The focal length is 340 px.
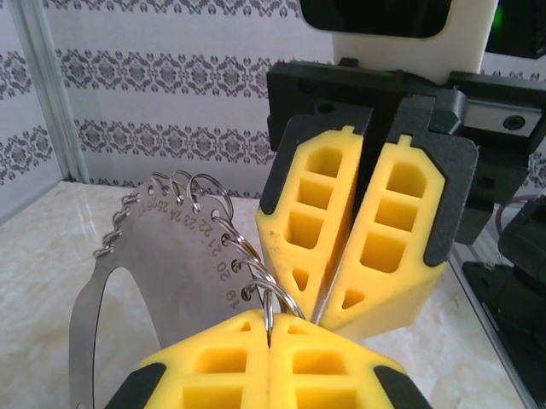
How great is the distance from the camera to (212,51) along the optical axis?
589 millimetres

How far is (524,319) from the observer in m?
0.370

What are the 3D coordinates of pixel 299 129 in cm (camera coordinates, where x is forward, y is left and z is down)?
(11.4, -1.1, -2.6)

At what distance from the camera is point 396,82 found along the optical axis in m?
0.115

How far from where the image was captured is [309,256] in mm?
97

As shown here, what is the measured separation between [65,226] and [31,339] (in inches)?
9.02

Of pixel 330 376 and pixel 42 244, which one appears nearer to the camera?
pixel 330 376

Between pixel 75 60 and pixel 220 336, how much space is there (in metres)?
0.723

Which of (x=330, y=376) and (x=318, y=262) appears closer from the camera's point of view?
(x=330, y=376)

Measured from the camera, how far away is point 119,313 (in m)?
0.394

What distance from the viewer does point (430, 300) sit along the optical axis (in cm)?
42.6

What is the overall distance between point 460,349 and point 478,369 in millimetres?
24

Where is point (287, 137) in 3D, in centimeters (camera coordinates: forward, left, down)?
(11.4, -0.7, -2.4)

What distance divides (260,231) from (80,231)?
0.519 metres

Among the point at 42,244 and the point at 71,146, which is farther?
the point at 71,146

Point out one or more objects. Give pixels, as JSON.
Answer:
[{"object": "keyring", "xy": [162, 264]}]

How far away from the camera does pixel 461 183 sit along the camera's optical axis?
0.310ft

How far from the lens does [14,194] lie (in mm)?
606
